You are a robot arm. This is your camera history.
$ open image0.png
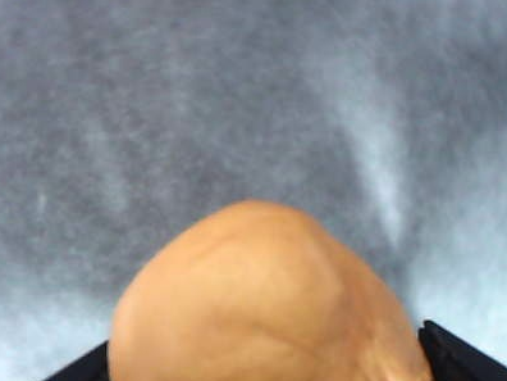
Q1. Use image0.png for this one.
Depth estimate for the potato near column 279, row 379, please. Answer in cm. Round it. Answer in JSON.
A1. {"estimate_cm": 9}

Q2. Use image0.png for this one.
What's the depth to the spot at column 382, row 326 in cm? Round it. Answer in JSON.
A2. {"estimate_cm": 10}

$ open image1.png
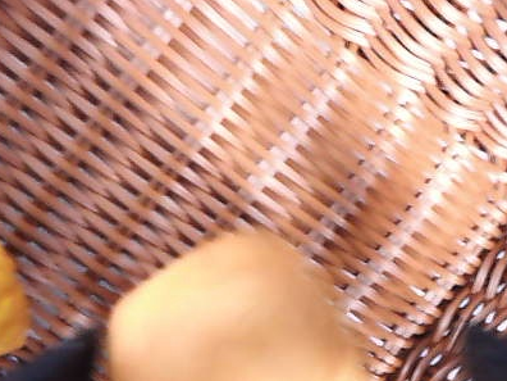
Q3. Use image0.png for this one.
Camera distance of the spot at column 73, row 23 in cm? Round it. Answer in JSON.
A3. {"estimate_cm": 13}

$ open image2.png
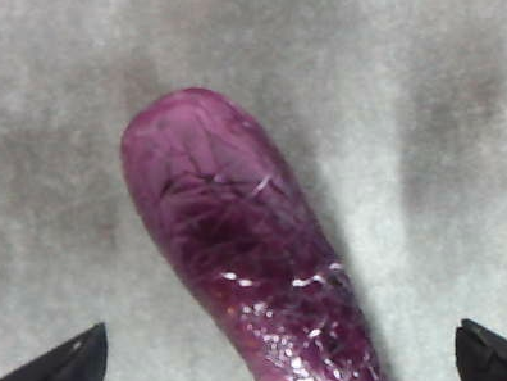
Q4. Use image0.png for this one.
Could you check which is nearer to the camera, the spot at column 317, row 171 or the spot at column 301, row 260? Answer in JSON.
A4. {"estimate": "spot at column 301, row 260"}

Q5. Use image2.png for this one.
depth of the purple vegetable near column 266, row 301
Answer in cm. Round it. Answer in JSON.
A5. {"estimate_cm": 14}

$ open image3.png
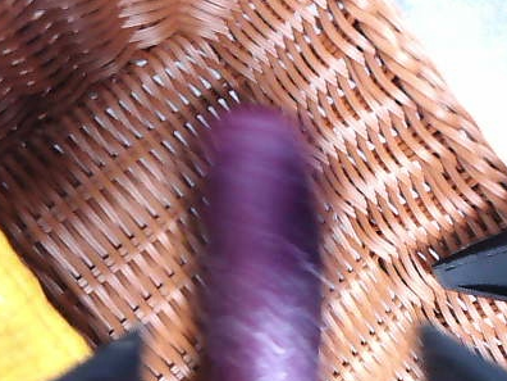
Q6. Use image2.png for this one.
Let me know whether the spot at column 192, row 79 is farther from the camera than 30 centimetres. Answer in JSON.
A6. {"estimate": false}

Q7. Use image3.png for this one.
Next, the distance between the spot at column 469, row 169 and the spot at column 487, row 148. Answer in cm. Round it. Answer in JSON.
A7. {"estimate_cm": 1}

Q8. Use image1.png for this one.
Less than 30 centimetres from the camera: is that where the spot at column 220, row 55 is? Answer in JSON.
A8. {"estimate": true}

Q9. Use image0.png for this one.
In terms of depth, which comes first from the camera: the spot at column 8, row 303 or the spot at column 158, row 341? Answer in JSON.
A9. {"estimate": "spot at column 158, row 341"}

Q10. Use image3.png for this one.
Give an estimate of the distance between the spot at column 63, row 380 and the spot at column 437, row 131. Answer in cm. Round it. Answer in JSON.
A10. {"estimate_cm": 16}

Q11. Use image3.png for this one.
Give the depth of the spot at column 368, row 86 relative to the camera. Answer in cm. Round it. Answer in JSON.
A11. {"estimate_cm": 21}

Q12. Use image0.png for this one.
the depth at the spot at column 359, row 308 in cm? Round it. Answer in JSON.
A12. {"estimate_cm": 10}

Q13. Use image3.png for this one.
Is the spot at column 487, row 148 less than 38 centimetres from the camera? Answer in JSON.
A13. {"estimate": true}

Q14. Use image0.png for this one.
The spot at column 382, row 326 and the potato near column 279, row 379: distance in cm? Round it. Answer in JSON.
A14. {"estimate_cm": 2}

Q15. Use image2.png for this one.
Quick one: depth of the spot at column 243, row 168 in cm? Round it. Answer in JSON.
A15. {"estimate_cm": 14}

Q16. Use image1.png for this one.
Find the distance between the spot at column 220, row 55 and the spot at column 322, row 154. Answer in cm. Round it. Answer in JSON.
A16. {"estimate_cm": 4}

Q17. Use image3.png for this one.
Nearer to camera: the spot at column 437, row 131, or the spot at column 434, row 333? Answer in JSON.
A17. {"estimate": "spot at column 434, row 333"}

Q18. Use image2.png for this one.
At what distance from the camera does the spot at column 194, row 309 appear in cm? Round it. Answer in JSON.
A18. {"estimate_cm": 17}

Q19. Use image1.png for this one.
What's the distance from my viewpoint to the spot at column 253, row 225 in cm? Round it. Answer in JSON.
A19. {"estimate_cm": 17}

